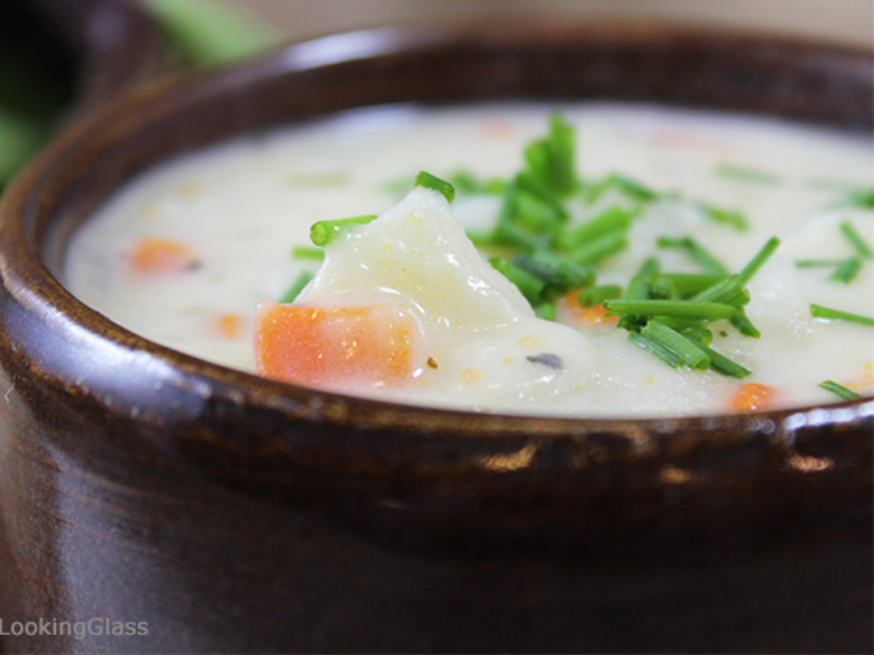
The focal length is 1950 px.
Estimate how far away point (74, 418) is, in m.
0.161
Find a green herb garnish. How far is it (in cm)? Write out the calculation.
Pixel: (673, 309)
Opposite edges: (606, 304), (737, 312)
Span in the image = sqrt((737 - 606)**2 + (312 - 304)**2) = 131 px
True span ~ 1.2 cm
Distance from the camera = focal length * true span / span in the image = 1950 * 1.2 / 131 = 17.9 cm
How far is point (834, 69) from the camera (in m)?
0.244
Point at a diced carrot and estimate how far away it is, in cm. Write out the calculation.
Pixel: (336, 343)
Opposite edges: (255, 342), (415, 345)
Span in the image = sqrt((415 - 255)**2 + (345 - 342)**2) = 160 px
True span ~ 1.4 cm
Distance from the camera = focal length * true span / span in the image = 1950 * 1.4 / 160 = 17.1 cm
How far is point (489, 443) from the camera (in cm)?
14.8
